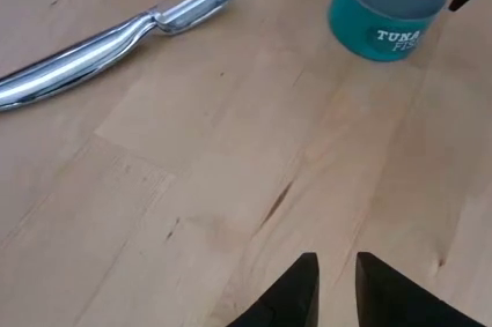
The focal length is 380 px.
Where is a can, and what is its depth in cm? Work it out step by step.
Position in the image: (382, 23)
Edge pixels: (329, 25), (428, 25)
Apparent span = 428 - 329 = 99 px
Physical span ≈ 5.9 cm
Depth = focal length × physical span / apparent span = 380 × 5.9 / 99 = 22.6 cm
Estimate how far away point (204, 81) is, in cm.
20.5
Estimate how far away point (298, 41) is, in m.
0.226
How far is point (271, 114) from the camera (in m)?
0.205
